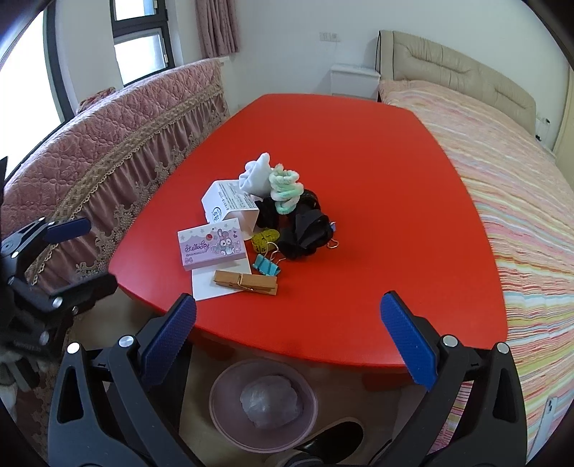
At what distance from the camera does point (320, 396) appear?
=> About 48.2 centimetres
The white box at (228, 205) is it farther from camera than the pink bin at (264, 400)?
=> No
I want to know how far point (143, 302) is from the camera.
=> About 20.3 centimetres
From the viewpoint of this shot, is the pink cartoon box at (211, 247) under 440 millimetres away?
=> Yes
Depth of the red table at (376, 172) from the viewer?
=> About 32.4 centimetres
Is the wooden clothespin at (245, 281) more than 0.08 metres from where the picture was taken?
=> Yes
